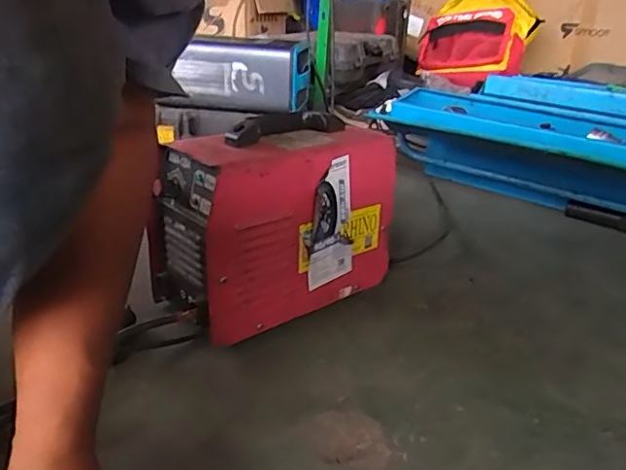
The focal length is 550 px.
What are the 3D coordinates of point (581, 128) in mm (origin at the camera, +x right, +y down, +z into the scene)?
(445, -176, 903)

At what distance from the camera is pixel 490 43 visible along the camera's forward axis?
64.86 inches

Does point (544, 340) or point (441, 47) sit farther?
point (441, 47)

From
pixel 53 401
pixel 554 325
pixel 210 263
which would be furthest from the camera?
pixel 554 325

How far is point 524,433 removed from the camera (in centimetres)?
50.3

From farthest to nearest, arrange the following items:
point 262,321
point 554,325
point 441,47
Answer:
point 441,47 > point 554,325 > point 262,321

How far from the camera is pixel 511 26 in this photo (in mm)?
1711

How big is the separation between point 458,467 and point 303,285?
26.0cm

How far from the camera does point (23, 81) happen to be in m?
0.156

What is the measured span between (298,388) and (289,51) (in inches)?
30.18

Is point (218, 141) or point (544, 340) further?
point (544, 340)

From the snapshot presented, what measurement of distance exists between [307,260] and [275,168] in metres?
0.116

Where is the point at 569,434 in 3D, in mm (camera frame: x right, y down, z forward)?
(234, 182, 499)

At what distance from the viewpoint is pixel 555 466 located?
46.7 centimetres

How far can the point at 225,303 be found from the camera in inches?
22.41

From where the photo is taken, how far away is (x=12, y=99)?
0.156 meters

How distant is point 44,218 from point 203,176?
1.198ft

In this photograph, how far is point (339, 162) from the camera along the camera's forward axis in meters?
0.618

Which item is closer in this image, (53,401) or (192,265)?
(53,401)

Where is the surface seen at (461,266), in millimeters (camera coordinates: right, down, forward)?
(223, 47, 823)

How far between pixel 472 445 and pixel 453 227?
0.487m

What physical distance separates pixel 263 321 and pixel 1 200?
447 mm

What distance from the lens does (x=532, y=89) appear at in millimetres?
1254
